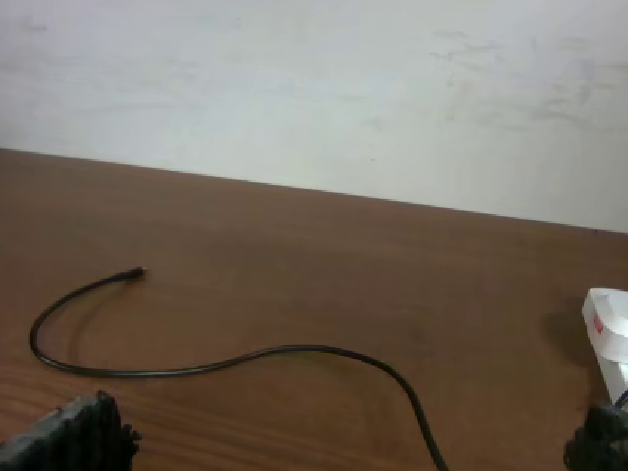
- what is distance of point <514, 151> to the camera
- ~22.1 in
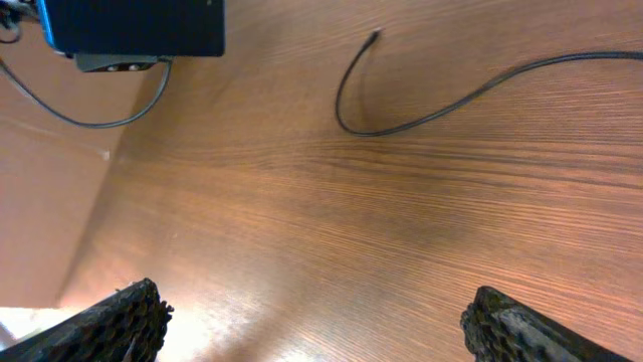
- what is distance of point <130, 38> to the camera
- ~9.7 in
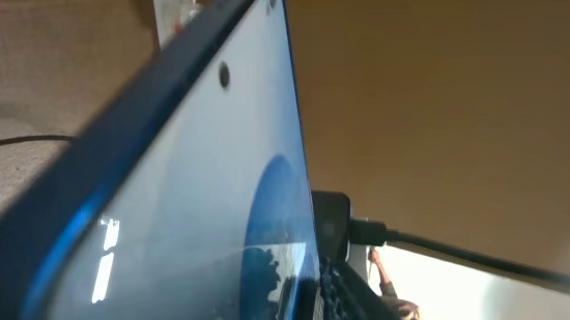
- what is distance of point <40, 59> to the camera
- ~11.5 in
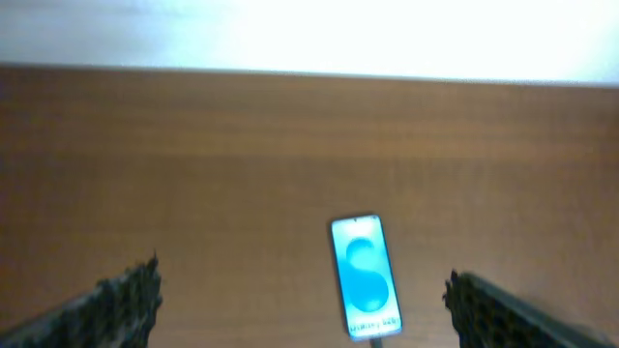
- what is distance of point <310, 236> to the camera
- ~18.0 in
